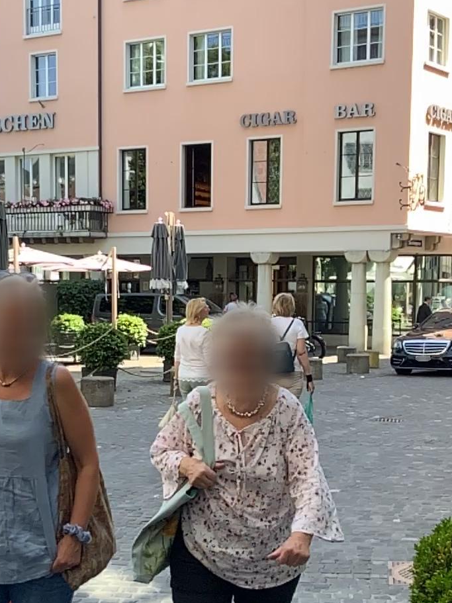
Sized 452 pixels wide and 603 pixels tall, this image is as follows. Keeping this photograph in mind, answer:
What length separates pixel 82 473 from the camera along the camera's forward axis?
3.16m

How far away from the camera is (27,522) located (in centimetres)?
305

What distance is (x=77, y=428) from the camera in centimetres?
321

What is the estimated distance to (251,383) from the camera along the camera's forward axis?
10.9 feet

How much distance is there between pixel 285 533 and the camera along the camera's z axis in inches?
131

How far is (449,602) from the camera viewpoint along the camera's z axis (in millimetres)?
2285

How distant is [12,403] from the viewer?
3066mm
